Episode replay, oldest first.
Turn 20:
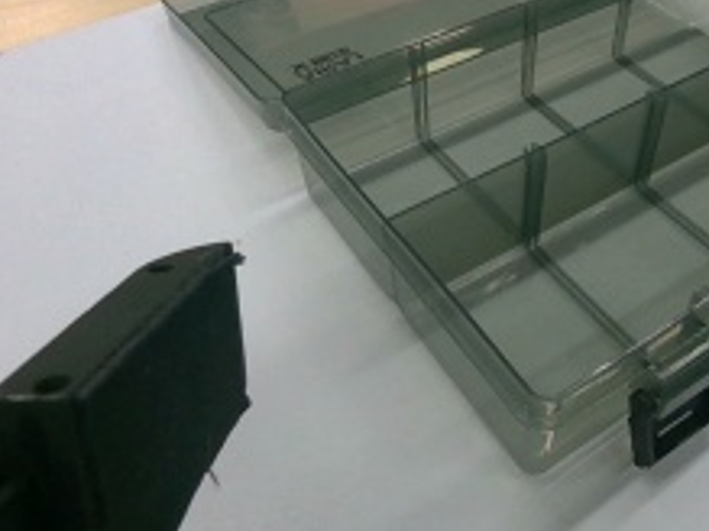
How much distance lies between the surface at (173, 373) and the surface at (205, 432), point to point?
roughly 1.3 cm
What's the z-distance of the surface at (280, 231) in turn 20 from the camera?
About 24.0 cm.
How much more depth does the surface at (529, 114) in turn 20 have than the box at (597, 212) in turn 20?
About 3.6 cm.
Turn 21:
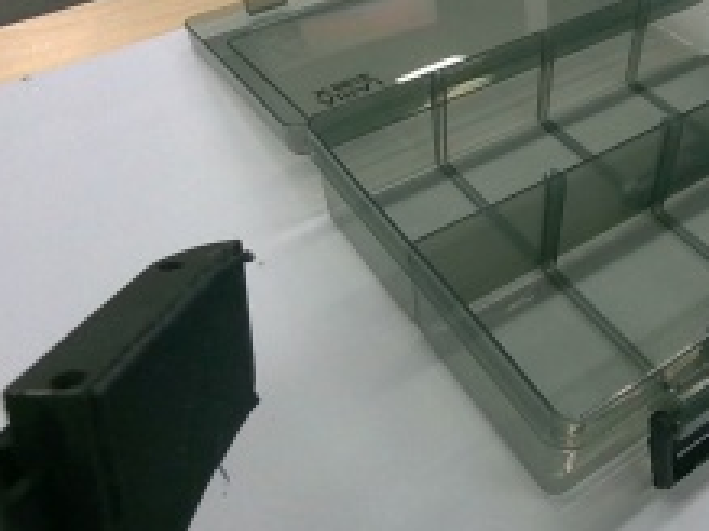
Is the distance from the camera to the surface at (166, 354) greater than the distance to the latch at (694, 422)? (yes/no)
no
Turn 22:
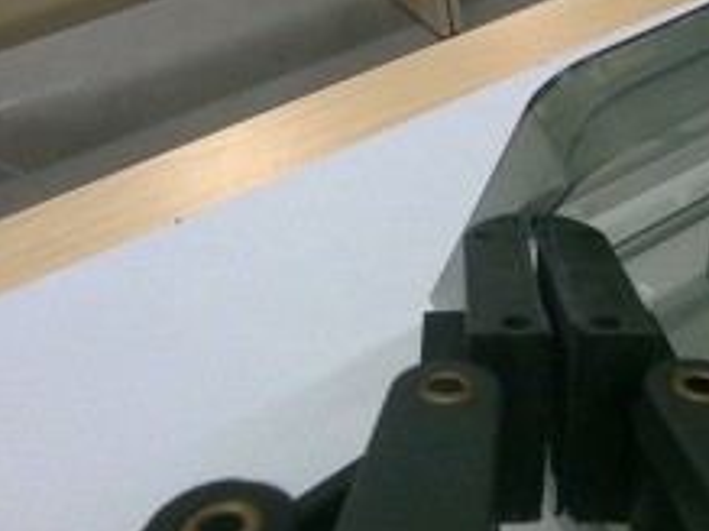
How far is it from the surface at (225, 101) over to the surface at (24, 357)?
Around 157.6 cm, point to point.
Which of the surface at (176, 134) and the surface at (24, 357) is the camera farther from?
Farther: the surface at (176, 134)
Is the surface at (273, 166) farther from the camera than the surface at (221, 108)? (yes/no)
no
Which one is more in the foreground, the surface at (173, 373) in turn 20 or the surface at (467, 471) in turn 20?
The nearer one is the surface at (173, 373) in turn 20.
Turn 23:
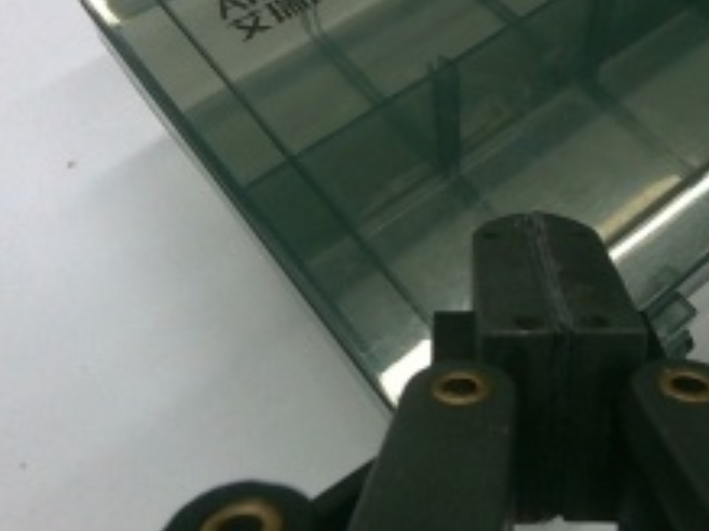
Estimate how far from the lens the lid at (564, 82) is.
The camera is 18.2 cm from the lid at (564, 82).
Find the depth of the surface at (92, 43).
I'd estimate 22.7 cm.
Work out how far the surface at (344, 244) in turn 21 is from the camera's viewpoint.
The surface at (344, 244) in turn 21 sits about 24.5 cm away.
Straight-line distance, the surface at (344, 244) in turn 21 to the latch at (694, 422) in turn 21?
~12.9 cm
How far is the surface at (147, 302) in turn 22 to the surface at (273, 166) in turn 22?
Straight line: 11.6 cm.
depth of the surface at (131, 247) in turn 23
I'd say 19.1 cm.
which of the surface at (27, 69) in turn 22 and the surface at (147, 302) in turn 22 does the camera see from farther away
The surface at (27, 69) in turn 22.
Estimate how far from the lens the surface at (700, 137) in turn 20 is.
Roughly 23.2 cm from the viewpoint.
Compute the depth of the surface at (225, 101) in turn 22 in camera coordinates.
179.9 cm, roughly.
